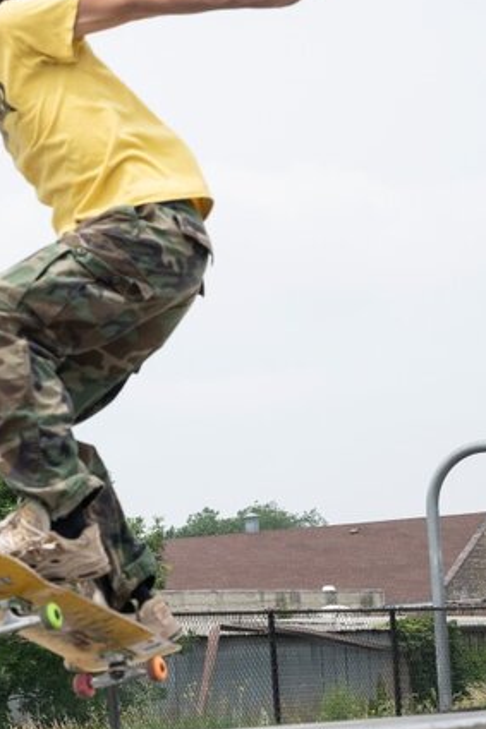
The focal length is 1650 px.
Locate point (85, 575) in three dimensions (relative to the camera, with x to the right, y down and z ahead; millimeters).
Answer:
(-473, 632, 4905)

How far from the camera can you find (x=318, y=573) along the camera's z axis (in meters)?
63.1

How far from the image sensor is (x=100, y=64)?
5.08 meters

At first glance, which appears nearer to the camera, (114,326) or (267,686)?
(114,326)

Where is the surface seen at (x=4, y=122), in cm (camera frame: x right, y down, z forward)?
(-73, -74, 506)

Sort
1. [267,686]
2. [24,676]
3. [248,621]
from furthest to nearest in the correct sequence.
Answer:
[248,621] → [24,676] → [267,686]

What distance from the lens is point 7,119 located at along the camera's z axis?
198 inches

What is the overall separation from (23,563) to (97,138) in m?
1.28

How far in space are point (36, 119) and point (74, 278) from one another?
0.57 meters

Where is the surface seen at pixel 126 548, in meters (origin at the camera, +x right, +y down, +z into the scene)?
(-0.38, 0.59, 5.31)

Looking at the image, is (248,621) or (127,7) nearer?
(127,7)

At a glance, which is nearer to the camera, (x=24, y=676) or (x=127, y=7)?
(x=127, y=7)

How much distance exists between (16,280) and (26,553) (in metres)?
0.78

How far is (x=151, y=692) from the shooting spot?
1027 inches

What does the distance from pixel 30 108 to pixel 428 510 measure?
1225 cm

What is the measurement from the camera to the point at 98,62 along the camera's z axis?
507 cm

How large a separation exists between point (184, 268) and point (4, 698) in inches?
1087

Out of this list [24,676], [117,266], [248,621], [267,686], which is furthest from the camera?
[248,621]

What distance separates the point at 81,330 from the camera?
4803mm

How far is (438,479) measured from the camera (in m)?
16.7

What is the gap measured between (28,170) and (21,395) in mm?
793

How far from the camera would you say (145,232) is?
4.75m

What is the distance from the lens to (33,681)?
3169 centimetres
